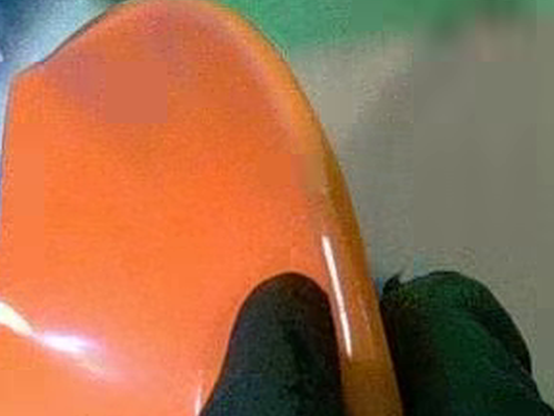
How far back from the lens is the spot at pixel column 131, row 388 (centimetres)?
19.0 cm

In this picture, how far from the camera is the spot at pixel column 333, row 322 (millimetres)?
81 mm

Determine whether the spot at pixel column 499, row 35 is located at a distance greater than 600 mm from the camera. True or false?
false

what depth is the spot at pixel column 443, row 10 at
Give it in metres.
0.269 m

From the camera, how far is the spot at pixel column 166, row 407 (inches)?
7.1 in

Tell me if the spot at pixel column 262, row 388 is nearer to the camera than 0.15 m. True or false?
true

